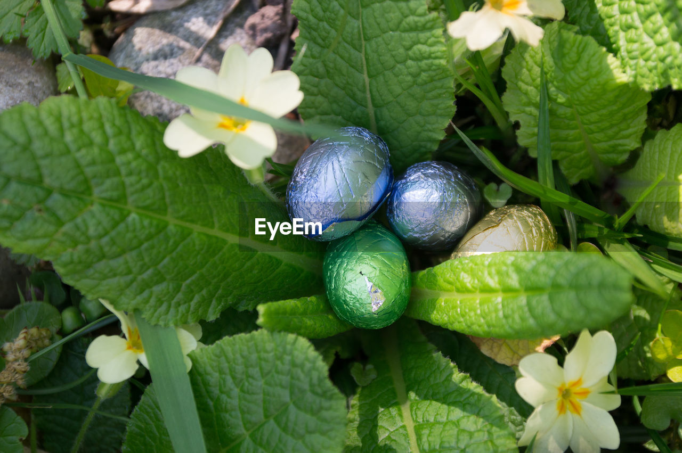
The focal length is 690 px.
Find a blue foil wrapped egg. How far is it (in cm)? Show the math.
Pixel: (340, 182)
Opposite edges: (307, 236), (379, 137)
Apparent size = √((379 − 307)² + (236 − 137)²) = 122 px
Physical size ≈ 3.4 cm
Distance from the camera = focal length × physical size ÷ apparent size = 690 × 3.4 ÷ 122 = 19.2 cm
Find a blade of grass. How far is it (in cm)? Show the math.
Pixel: (196, 96)
Opposite edges: (63, 57), (335, 135)
Apparent size = √((335 − 63)² + (135 − 57)²) = 283 px
Physical size ≈ 7.2 cm
Distance from the camera = focal length × physical size ÷ apparent size = 690 × 7.2 ÷ 283 = 17.6 cm
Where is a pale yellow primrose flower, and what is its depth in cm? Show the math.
Pixel: (244, 92)
Opposite edges: (179, 153), (290, 72)
Apparent size = √((290 − 179)² + (153 − 72)²) = 137 px
Physical size ≈ 3.5 cm
Distance from the camera = focal length × physical size ÷ apparent size = 690 × 3.5 ÷ 137 = 17.6 cm
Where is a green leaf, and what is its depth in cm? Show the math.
Pixel: (521, 293)
Opposite edges: (411, 297), (630, 291)
Apparent size = √((630 − 411)² + (297 − 291)²) = 219 px
Physical size ≈ 5.4 cm
Distance from the camera = focal length × physical size ÷ apparent size = 690 × 5.4 ÷ 219 = 17.0 cm
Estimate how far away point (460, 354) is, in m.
0.231
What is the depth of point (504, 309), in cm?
17.4
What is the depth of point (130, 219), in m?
0.181
